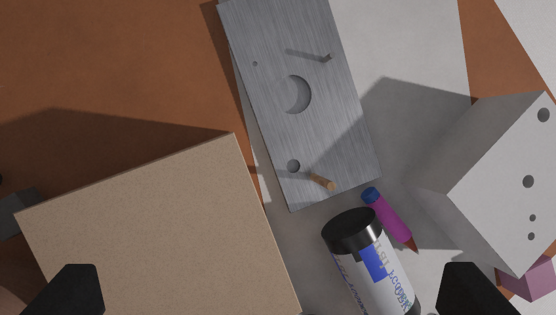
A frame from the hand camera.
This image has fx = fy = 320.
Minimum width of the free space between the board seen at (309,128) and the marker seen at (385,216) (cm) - 0.6cm
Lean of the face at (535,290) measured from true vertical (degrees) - 90 degrees
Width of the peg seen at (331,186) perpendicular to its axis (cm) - 0.7cm
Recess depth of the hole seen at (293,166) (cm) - 0.7cm
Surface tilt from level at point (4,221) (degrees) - 0 degrees
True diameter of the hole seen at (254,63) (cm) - 0.5cm
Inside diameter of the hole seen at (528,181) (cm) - 1.2cm
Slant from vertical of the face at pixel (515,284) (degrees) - 0 degrees
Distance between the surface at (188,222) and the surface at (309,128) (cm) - 14.2cm
